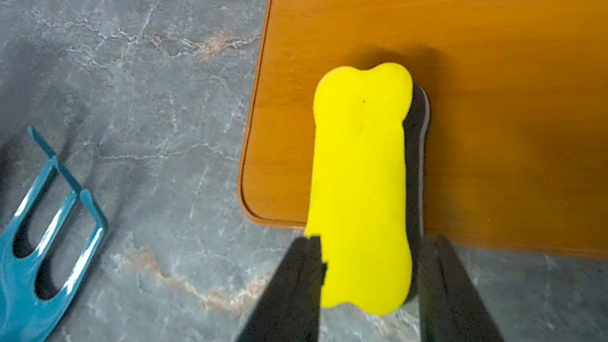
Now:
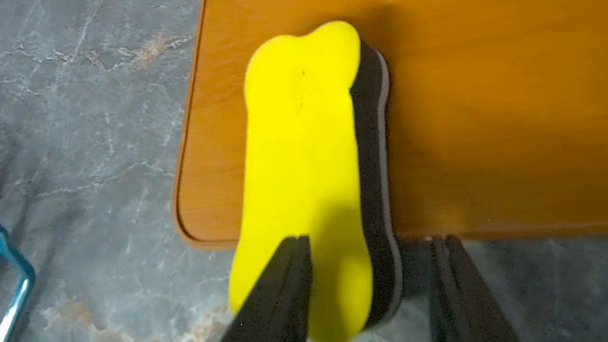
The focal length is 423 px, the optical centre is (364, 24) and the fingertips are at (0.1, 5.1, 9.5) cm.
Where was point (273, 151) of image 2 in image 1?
[335, 161]
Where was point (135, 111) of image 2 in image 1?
[197, 97]
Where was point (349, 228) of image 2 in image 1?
[394, 231]
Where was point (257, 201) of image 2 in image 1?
[321, 199]
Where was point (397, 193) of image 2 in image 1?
[429, 204]
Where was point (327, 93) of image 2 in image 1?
[383, 121]
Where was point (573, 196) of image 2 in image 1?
[568, 226]
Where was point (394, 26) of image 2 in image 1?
[437, 67]
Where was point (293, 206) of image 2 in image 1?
[350, 208]
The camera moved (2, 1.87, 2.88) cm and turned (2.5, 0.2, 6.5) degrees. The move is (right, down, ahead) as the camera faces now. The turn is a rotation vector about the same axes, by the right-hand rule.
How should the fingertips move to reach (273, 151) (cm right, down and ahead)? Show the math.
In image 1: (335, 161)
Lens distortion: small
Without the rotation = (335, 161) rotated by (-2.5, -0.2, -6.5) degrees = (350, 184)
Disparity in x = 350 - 273 = 77 px
Pixels from centre = 350 - 364 = -14 px
Depth = (focal length * move right - pixels from centre * move ahead) / disparity = (423 * 2 - (-14) * 2.88) / 77 = (846 - (-40.32)) / 77 = 886.32 / 77 = 11.5 cm
Right of the camera ~ -2.5 cm
Down from the camera ~ 3.2 cm
From the fingertips = (right, down, depth) - fingertips = (-2.5, 3.2, 11.5) - (0.1, 5.1, 9.5) = (-2.6, -1.9, 2.0) cm
Between the fingers? no
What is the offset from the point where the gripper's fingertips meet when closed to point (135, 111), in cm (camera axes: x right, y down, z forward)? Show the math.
In image 1: (197, 97)
Lens distortion: small
Without the rotation = (197, 97) rotated by (-2.5, -0.2, -6.5) degrees = (204, 135)
Disparity in x = 204 - 135 = 69 px
Pixels from centre = 204 - 364 = -160 px
Depth = (focal length * move right - pixels from centre * move ahead) / disparity = (423 * 2 - (-160) * 2.88) / 69 = (846 - (-460.8)) / 69 = 1306.8 / 69 = 18.9 cm
Right of the camera ~ -10.2 cm
Down from the camera ~ 3.6 cm
From the fingertips = (right, down, depth) - fingertips = (-10.2, 3.6, 18.9) - (0.1, 5.1, 9.5) = (-10.3, -1.5, 9.4) cm
Between the fingers? no
